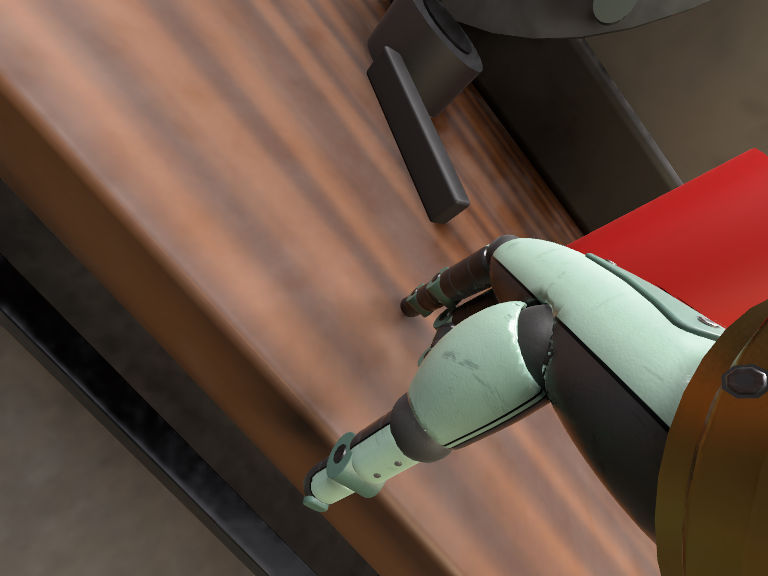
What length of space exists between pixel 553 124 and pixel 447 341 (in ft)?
1.497

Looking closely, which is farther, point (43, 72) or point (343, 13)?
point (343, 13)

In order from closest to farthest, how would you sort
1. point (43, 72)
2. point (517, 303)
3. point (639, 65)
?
1. point (517, 303)
2. point (43, 72)
3. point (639, 65)

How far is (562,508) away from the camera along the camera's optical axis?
199mm

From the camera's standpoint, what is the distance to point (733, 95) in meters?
0.363

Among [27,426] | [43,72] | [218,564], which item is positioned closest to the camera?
[43,72]

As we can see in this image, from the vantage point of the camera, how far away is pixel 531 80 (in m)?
0.425

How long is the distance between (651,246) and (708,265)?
1.34 inches

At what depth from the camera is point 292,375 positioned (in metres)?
0.131

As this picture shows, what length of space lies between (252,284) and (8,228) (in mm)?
1003

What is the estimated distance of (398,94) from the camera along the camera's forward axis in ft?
0.833

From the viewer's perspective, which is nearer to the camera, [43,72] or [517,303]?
[517,303]

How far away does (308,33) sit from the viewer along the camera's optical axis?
248 millimetres

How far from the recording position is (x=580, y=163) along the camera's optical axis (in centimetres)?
44.4

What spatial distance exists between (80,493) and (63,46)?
0.851 metres

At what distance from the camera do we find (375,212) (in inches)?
8.16

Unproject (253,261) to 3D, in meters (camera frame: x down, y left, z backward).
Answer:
(-0.011, 0.052, -0.141)

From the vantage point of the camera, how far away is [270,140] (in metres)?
0.177

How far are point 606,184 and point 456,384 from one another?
0.474 meters

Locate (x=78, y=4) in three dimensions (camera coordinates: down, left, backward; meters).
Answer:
(-0.113, 0.122, -0.141)

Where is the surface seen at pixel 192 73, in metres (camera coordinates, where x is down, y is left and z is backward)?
(-0.099, 0.089, -0.163)

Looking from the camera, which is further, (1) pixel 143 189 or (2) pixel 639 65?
(2) pixel 639 65

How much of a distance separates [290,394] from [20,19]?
0.162 meters
